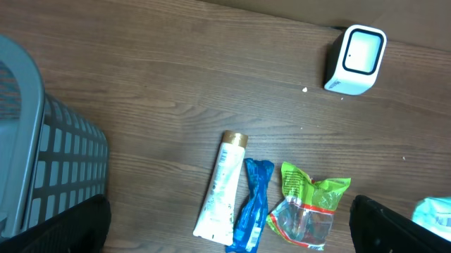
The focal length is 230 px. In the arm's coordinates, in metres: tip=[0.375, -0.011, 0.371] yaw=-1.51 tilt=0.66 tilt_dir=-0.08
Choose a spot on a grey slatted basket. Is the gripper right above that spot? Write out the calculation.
Grey slatted basket: pixel (55, 153)
Where the gripper would land: (204, 178)
Gap right in the image ≈ -0.168 m
Gap up in the image ≈ 0.031 m
Image right, in the arm's axes = (cos(yaw), sin(yaw)) = (cos(-1.51), sin(-1.51)) = (0.061, -0.998)
Image up, in the arm's axes = (-sin(yaw), cos(yaw)) = (0.998, 0.061)
Move = gap right × image right + gap up × image up = -0.168 × (0.061, -0.998) + 0.031 × (0.998, 0.061) = (0.021, 0.170) m
Goal = tip + move = (0.375, -0.011) + (0.021, 0.170) = (0.396, 0.159) m
Distance to move = √(0.021² + 0.170²) = 0.171 m
Lined up (within 0.02 m)? 0.171 ≥ 0.02, so no
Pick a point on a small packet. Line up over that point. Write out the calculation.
Small packet: pixel (299, 220)
Where the gripper would land: (204, 178)
Gap right in the image ≈ 0.176 m
Gap up in the image ≈ -0.072 m
Image right, in the arm's axes = (cos(yaw), sin(yaw)) = (cos(-1.51), sin(-1.51)) = (0.061, -0.998)
Image up, in the arm's axes = (-sin(yaw), cos(yaw)) = (0.998, 0.061)
Move = gap right × image right + gap up × image up = 0.176 × (0.061, -0.998) + (-0.072) × (0.998, 0.061) = (-0.061, -0.180) m
Goal = tip + move = (0.375, -0.011) + (-0.061, -0.180) = (0.314, -0.191) m
Distance to move = √((-0.061)² + (-0.180)²) = 0.190 m
Lined up before moving (within 0.02 m)? 0.190 ≥ 0.02, so no
